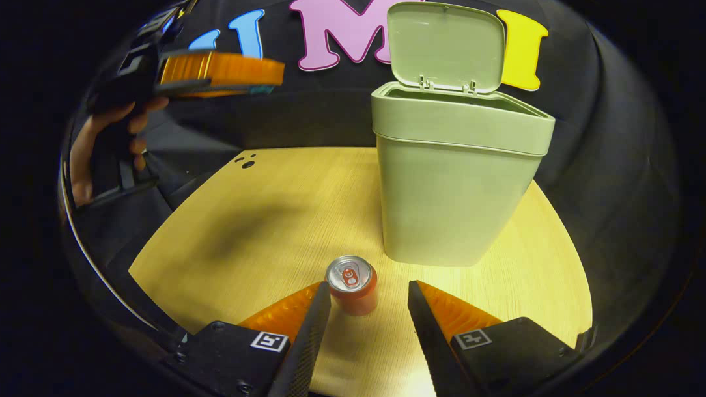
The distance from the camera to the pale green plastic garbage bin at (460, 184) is 0.195 meters.
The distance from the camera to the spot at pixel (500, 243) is 0.312 meters.
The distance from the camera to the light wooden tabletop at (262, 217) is 0.463 meters.
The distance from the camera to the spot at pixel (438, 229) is 0.251 meters.
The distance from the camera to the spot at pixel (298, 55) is 0.412 meters.
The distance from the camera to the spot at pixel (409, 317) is 0.246 meters.
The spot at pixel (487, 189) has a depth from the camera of 0.188 meters.
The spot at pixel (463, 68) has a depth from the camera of 0.238 meters.
